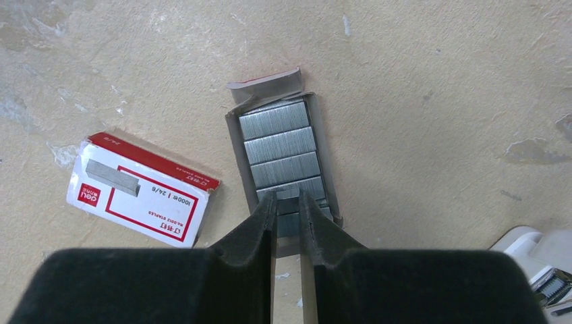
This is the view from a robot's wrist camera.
the red-and-white box measured width (cm)	4.0
length of the red-and-white box (cm)	6.8
